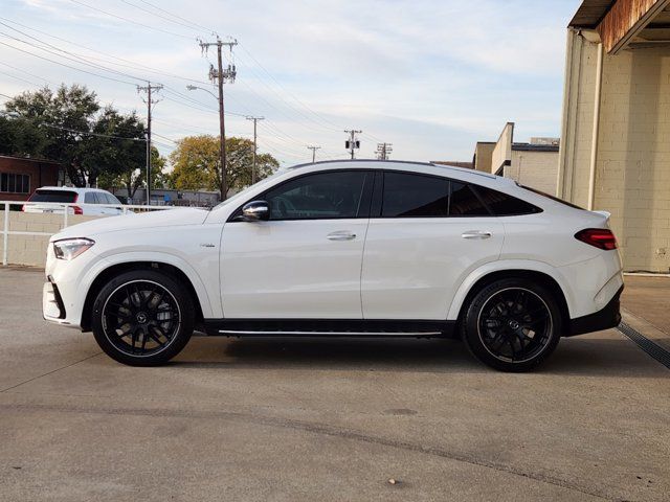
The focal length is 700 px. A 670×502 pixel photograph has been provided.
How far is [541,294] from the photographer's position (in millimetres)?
5664

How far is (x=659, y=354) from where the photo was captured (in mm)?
6758

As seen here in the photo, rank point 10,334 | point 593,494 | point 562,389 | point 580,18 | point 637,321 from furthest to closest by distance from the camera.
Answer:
point 580,18, point 637,321, point 10,334, point 562,389, point 593,494

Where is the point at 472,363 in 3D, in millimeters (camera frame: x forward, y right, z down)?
(6199, 1211, 990)

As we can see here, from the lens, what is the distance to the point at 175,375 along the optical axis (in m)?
5.54

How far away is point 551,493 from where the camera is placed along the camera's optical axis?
3412mm

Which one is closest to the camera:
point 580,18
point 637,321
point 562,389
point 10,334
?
point 562,389

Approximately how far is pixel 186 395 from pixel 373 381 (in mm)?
1446

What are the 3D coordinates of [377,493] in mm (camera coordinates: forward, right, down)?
(3383, 203, 1163)

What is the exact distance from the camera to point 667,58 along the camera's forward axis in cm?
1376

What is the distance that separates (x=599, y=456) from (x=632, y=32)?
9911mm

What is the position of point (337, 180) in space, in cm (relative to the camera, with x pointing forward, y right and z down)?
(591, 2, -59)

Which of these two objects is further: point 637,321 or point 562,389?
point 637,321

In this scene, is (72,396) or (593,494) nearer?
(593,494)

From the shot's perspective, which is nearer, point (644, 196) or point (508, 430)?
point (508, 430)

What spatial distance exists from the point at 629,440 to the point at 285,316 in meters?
2.70

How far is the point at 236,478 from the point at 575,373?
11.3 ft

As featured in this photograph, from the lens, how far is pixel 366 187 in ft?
19.3

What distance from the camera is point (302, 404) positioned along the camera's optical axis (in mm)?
4824

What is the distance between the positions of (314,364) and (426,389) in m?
1.16

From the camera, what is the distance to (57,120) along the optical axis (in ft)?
185

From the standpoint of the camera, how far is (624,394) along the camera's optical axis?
527 cm

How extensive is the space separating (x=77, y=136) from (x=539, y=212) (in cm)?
5654
